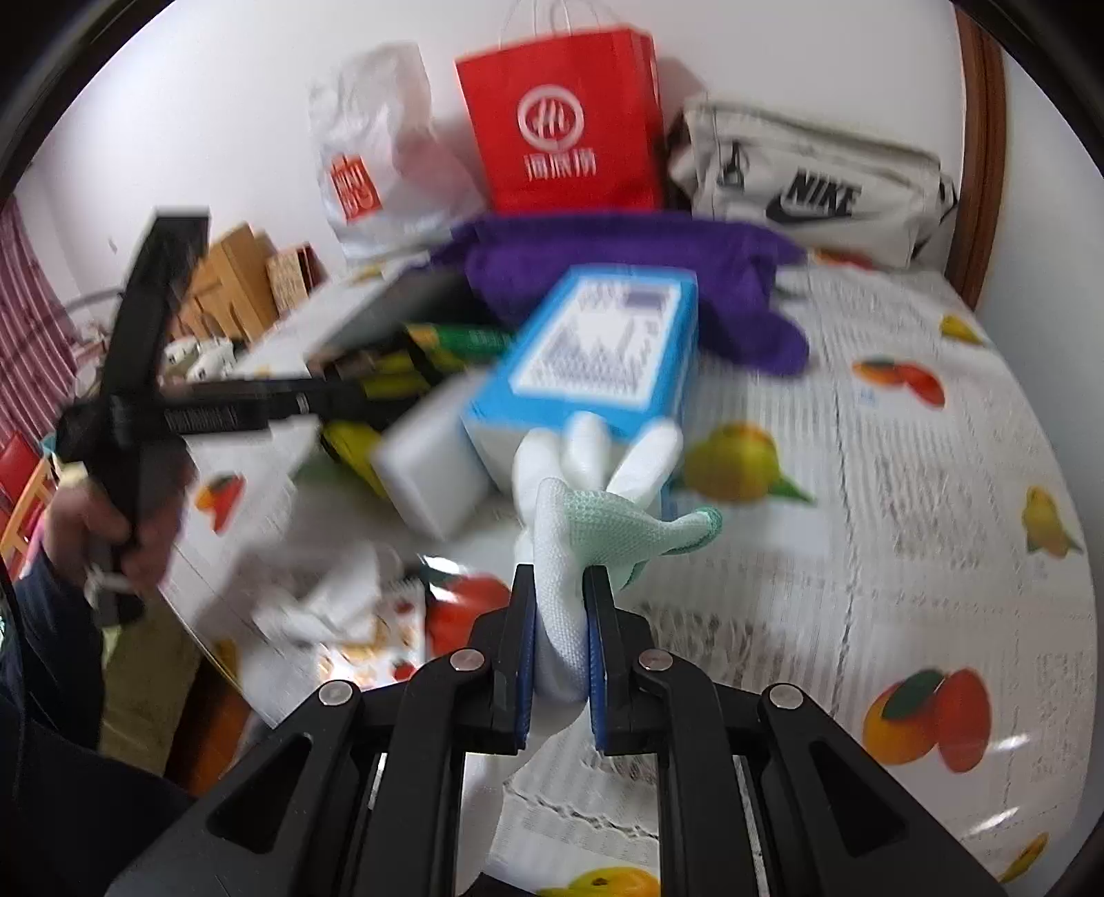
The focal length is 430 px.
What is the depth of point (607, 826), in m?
0.12
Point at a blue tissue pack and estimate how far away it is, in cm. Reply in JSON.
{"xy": [600, 344], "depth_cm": 20.3}
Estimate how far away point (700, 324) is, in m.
0.27
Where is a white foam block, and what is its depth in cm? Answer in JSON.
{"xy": [434, 462], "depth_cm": 18.6}
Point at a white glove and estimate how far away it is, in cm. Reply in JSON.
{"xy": [559, 621], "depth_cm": 9.5}
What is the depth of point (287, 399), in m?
0.17
